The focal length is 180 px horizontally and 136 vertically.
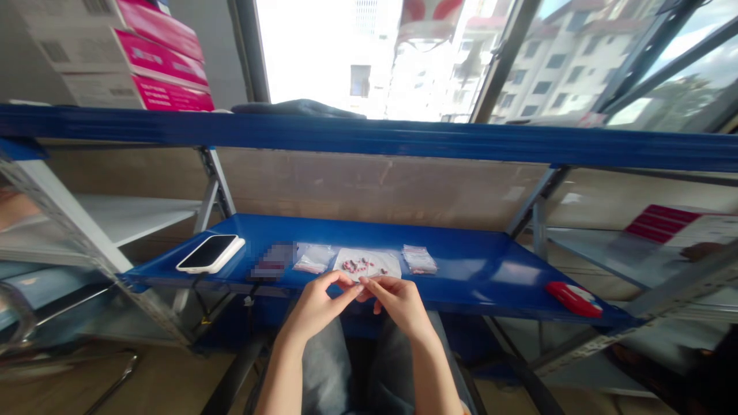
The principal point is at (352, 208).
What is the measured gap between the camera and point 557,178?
0.602 meters

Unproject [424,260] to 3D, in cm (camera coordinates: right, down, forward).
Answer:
(19.8, 18.8, 50.6)

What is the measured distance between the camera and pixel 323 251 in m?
0.516

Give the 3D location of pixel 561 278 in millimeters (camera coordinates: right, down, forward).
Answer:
(594, 265, 522)

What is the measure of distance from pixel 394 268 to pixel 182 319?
2.385ft

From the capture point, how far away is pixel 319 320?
0.235 metres

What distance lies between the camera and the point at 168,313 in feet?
1.820

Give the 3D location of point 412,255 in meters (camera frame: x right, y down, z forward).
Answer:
(0.172, 0.179, 0.527)

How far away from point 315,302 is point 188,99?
43.8cm

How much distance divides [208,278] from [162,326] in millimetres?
404

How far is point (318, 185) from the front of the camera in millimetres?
1269

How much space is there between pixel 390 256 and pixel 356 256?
0.099 meters

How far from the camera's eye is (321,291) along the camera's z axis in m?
0.257

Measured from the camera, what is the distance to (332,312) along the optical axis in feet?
0.801

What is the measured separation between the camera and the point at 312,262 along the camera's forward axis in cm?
47.5

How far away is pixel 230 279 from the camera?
1.541 ft
